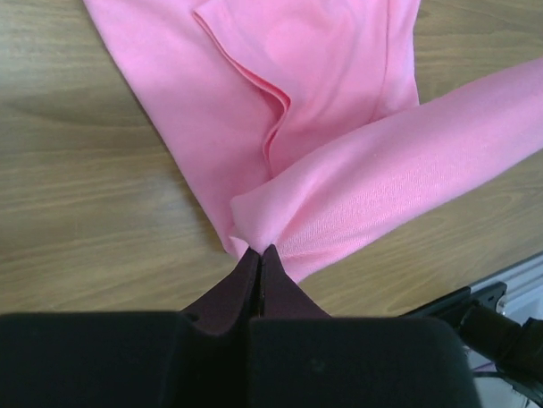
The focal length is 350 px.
which one is more distant the point at column 341, row 130 or the point at column 232, row 46 the point at column 341, row 130
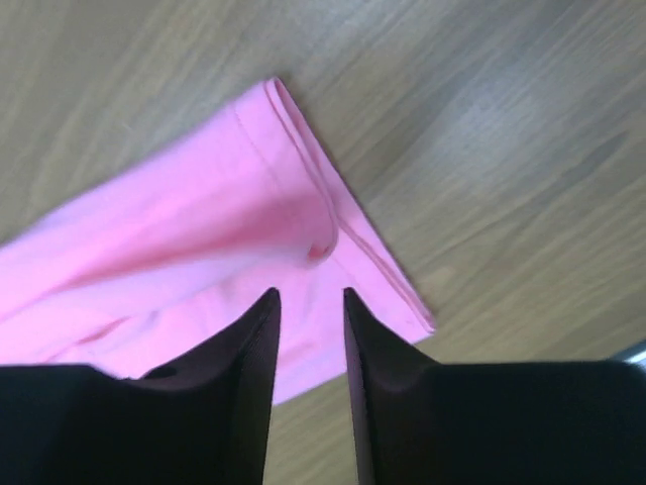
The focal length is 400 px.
which one is more distant the point at column 401, row 26 or the point at column 411, row 446 the point at column 401, row 26
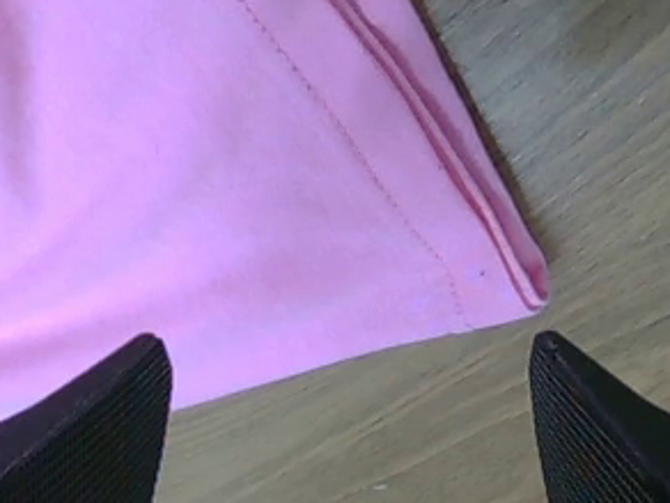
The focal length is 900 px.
which one is more distant the point at column 485, row 65 or the point at column 512, row 446 the point at column 512, row 446
